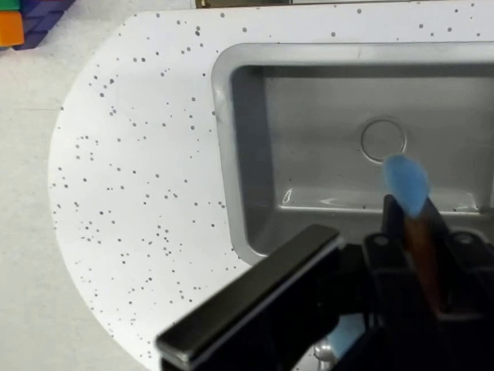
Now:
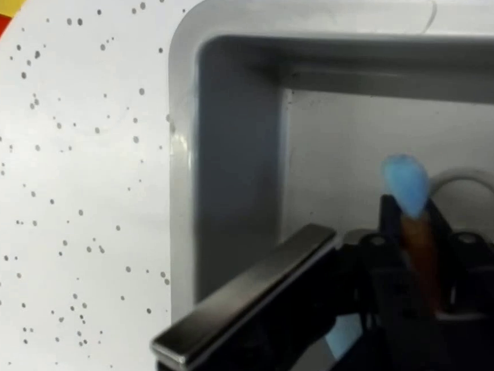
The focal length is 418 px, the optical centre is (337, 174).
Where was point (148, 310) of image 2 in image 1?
[212, 225]
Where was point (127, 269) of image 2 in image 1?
[195, 204]
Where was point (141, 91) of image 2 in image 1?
[193, 99]
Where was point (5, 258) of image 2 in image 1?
[101, 213]
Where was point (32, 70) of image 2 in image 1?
[108, 91]
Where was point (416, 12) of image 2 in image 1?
[351, 51]
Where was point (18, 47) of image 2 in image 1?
[95, 77]
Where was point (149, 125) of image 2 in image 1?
[201, 118]
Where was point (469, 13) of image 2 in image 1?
[376, 51]
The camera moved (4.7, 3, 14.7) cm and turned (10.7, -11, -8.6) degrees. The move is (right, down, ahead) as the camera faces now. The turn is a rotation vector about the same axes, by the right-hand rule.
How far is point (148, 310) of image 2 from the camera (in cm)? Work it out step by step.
In image 1: (212, 225)
Lens distortion: small
With the camera's turn undone = (212, 225) rotated by (-10.7, 11, 8.6) degrees = (281, 290)
Parallax in x = 281 - 148 = 133 px
Pixels from centre = 281 - 337 = -56 px
Depth = (focal length * move right - pixels from centre * move ahead) / parallax = (418 * 4.7 - (-56) * 14.7) / 133 = (1964.6 - (-823.2)) / 133 = 2787.8 / 133 = 21.0 cm
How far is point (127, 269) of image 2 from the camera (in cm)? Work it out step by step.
In image 1: (195, 204)
Lens distortion: small
With the camera's turn undone = (195, 204) rotated by (-10.7, 11, 8.6) degrees = (269, 266)
Parallax in x = 269 - 127 = 142 px
Pixels from centre = 269 - 337 = -68 px
Depth = (focal length * move right - pixels from centre * move ahead) / parallax = (418 * 4.7 - (-68) * 14.7) / 142 = (1964.6 - (-999.6)) / 142 = 2964.2 / 142 = 20.9 cm
